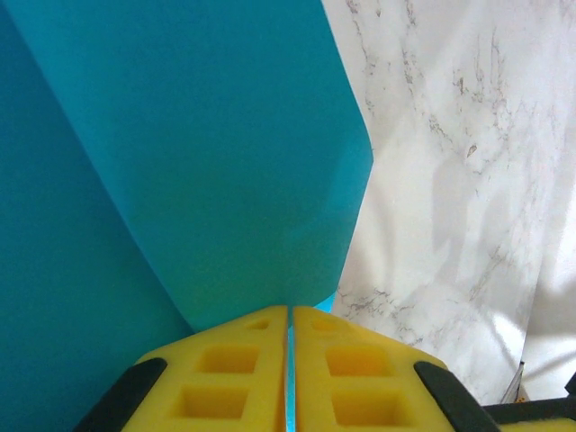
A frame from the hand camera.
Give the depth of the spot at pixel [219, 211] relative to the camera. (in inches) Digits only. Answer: 2.9
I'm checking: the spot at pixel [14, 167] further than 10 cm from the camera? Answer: No
